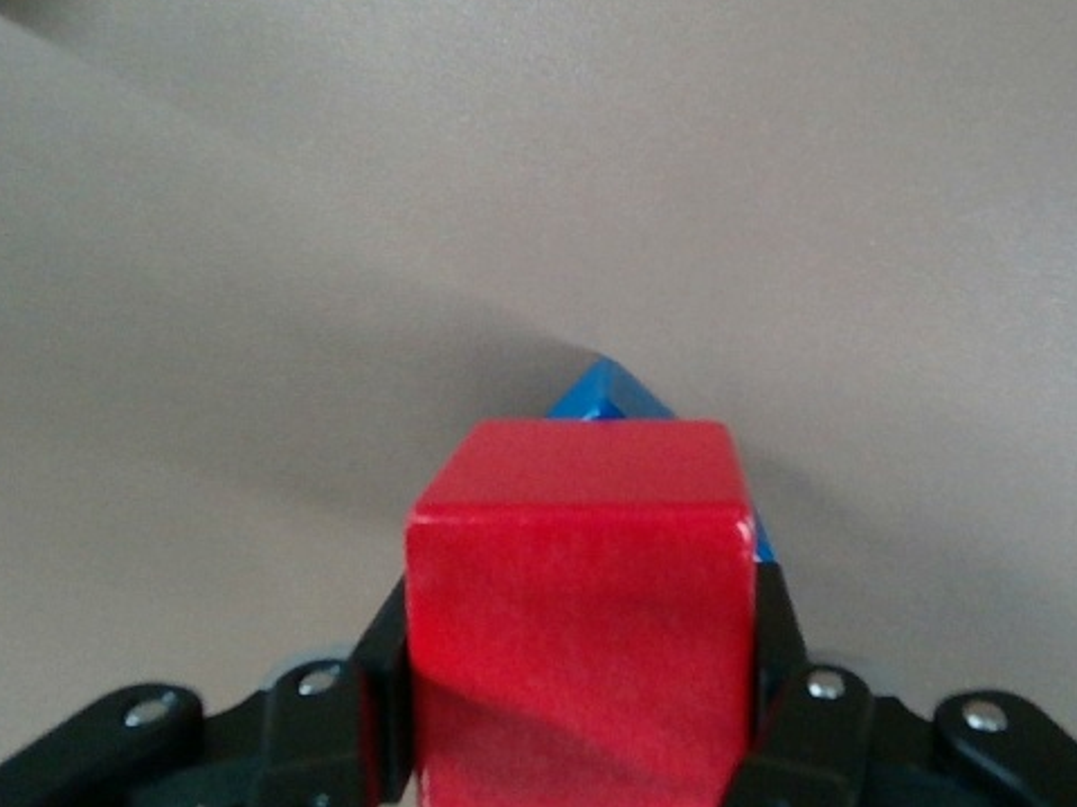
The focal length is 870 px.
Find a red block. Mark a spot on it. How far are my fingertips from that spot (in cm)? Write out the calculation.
Where the fingertips would meet: pixel (602, 610), depth ≈ 16.4 cm
Red block: pixel (581, 554), depth ≈ 12.3 cm
Ahead = object depth - fingertip depth = 12.3 - 16.4 = -4.1 cm
Right of the fingertips ≈ 0.0 cm
Down from the fingertips ≈ -2.3 cm
Straight-line distance = √(ahead² + right² + down²) = √((-4.1)² + 0.0² + (-2.3)²) = 4.7 cm
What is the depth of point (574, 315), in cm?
21.3
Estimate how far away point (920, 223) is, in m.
0.214
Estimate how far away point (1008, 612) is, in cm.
22.6
